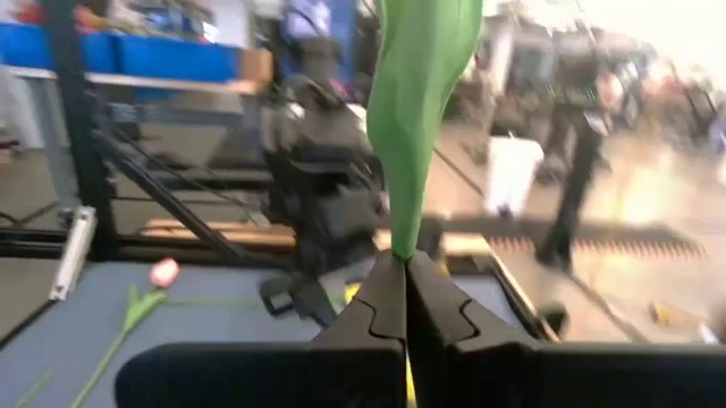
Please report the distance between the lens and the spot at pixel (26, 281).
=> The spot at pixel (26, 281) sits about 57.6 centimeters away.
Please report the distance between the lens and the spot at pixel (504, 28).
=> The spot at pixel (504, 28) sits about 427.6 centimeters away.
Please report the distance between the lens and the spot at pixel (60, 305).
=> The spot at pixel (60, 305) sits about 53.8 centimeters away.
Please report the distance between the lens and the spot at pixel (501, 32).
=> The spot at pixel (501, 32) sits about 430.4 centimeters away.
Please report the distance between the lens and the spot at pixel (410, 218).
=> The spot at pixel (410, 218) sits about 10.3 centimeters away.
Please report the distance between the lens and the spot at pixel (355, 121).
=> The spot at pixel (355, 121) sits about 34.7 centimeters away.
